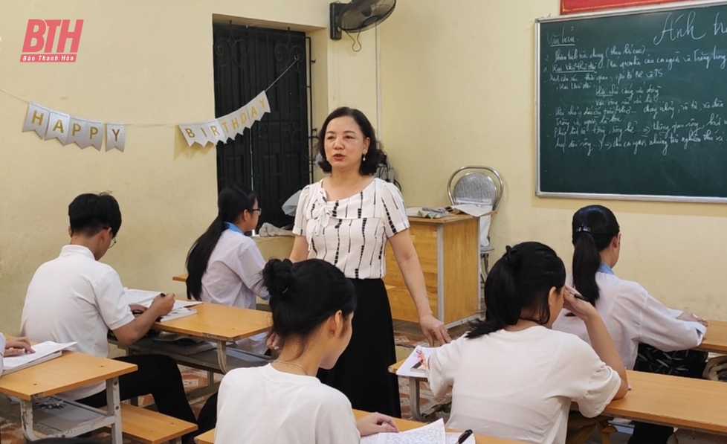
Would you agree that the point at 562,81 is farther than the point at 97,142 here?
Yes

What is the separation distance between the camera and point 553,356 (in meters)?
1.80

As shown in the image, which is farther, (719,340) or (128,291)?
(128,291)

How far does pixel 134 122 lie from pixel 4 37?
87 centimetres

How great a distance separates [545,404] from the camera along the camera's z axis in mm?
1790

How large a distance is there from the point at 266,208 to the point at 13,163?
2096 mm

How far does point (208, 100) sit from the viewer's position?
491 centimetres

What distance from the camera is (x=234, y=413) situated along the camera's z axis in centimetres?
149

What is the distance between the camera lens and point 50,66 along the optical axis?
409 centimetres

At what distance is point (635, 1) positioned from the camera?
16.1ft

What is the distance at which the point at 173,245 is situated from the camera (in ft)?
15.8

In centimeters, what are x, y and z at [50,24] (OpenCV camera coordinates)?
(-177, -112, 408)

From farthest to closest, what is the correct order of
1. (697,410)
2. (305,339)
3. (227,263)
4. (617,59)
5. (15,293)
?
1. (617,59)
2. (15,293)
3. (227,263)
4. (697,410)
5. (305,339)

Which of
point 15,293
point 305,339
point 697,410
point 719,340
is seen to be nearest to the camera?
point 305,339

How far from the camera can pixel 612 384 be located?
1.88 metres

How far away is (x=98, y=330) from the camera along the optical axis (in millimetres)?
2736

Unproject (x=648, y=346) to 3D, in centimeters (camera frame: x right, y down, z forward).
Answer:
(110, 48, 278)

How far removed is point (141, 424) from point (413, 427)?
126cm

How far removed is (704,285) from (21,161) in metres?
4.33

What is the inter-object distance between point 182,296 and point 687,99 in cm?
360

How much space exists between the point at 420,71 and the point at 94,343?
404 centimetres

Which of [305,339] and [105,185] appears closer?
[305,339]

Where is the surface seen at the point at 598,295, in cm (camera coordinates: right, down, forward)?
(83, 26, 255)
